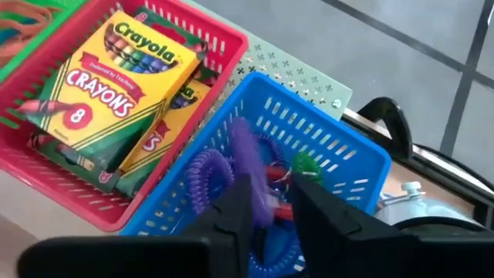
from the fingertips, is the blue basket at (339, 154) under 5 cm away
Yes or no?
No
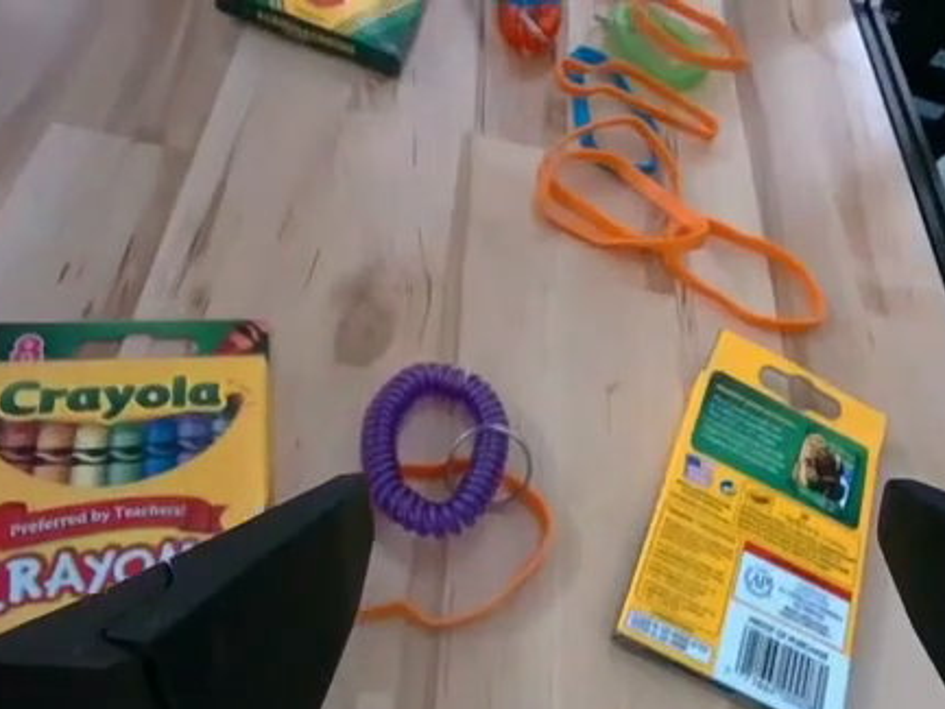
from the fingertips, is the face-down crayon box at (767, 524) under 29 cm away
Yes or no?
Yes
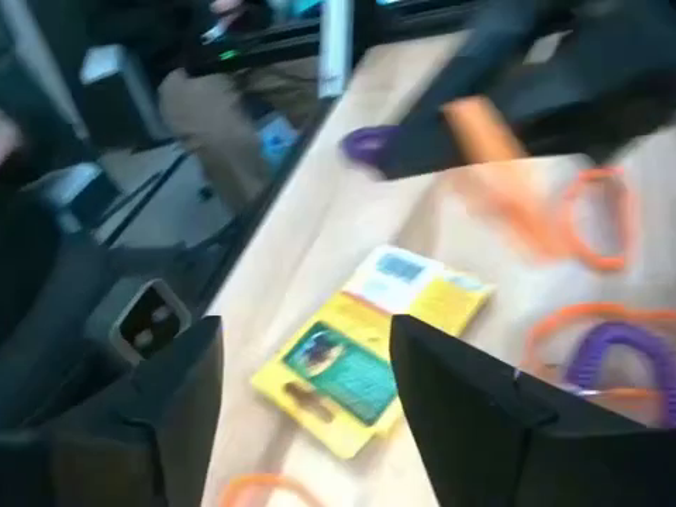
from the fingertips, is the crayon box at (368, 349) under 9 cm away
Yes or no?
No
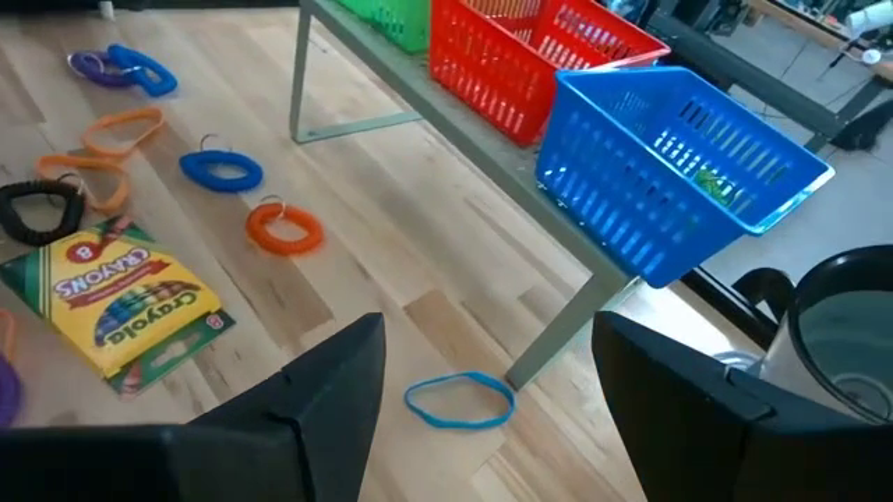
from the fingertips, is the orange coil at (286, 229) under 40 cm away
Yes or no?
Yes
